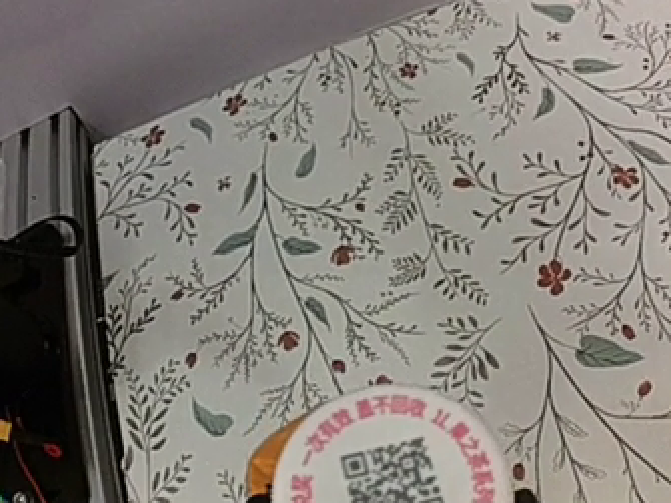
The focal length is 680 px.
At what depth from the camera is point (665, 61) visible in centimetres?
39.2

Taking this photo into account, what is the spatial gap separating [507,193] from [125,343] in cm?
23.7

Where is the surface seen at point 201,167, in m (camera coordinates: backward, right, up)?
(-0.445, -0.089, 0.055)

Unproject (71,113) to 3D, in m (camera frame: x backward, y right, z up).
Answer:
(-0.514, -0.214, 0.106)

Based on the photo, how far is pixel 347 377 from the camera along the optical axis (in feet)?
1.124

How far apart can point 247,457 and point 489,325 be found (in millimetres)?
139

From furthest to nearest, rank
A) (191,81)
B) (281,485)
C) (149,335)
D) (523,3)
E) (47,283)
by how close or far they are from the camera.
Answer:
(191,81)
(523,3)
(47,283)
(149,335)
(281,485)

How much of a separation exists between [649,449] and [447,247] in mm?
152

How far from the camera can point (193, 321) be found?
38.3 centimetres

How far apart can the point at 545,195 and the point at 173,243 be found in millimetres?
224

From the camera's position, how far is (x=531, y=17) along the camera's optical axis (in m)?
0.443

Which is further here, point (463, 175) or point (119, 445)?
point (463, 175)

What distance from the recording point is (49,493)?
33.5 cm

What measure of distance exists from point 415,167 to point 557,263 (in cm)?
10.5

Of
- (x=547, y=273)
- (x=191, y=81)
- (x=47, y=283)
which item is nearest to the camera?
(x=547, y=273)

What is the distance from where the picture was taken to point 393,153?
1.344 ft

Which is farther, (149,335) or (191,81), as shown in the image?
(191,81)

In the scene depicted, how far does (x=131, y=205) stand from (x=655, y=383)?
337mm

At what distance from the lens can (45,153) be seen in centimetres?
49.6

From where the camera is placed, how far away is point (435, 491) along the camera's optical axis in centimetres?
7.6

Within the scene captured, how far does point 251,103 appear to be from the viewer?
46.6 centimetres

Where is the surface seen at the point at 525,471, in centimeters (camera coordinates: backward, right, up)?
(-29.5, 8.5, -10.3)
